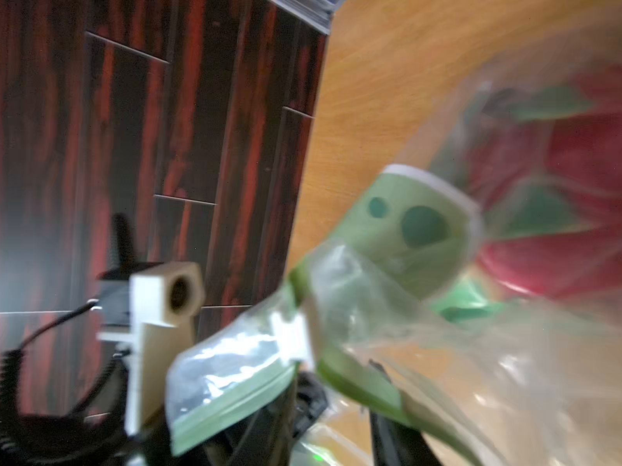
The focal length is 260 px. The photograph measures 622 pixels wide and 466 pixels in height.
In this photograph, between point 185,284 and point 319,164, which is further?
point 319,164

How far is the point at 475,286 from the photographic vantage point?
0.202 meters

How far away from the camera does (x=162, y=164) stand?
522mm

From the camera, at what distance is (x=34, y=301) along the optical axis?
1.632 ft

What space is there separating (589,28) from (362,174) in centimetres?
23.5

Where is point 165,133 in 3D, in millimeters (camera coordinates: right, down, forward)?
(-275, -178, 511)

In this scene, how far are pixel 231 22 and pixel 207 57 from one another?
78 mm

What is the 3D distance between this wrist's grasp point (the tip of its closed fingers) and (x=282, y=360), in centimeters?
1.8

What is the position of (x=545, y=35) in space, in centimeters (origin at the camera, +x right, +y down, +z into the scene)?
(16.8, -13.3, 17.8)

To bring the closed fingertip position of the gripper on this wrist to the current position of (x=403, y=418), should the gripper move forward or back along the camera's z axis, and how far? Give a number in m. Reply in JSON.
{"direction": "back", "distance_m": 0.026}

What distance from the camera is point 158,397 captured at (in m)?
0.148

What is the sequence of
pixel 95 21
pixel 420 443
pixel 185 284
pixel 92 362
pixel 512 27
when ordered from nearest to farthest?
pixel 420 443, pixel 185 284, pixel 512 27, pixel 95 21, pixel 92 362

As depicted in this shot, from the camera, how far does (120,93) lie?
471mm

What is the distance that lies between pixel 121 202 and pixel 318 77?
47.6 centimetres

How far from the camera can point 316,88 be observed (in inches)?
23.57

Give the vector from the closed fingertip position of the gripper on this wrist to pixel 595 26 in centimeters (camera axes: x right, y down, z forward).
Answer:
(17.3, -17.1, 5.8)

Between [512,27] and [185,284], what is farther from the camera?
[512,27]

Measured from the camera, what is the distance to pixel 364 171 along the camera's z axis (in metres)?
0.360

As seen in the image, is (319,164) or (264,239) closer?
(319,164)

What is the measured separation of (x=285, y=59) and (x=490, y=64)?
1.496 feet

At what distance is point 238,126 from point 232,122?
1.4 centimetres

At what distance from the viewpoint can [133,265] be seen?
0.514ft

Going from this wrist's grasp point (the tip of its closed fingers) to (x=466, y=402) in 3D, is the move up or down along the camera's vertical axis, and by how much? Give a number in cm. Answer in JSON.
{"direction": "down", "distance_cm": 7.7}

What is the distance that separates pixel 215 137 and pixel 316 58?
0.279 meters

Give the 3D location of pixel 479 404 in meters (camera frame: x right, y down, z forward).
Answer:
(0.130, 0.123, 0.195)

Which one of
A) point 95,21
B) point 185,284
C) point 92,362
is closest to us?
point 185,284

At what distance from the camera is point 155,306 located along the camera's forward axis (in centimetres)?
14.1
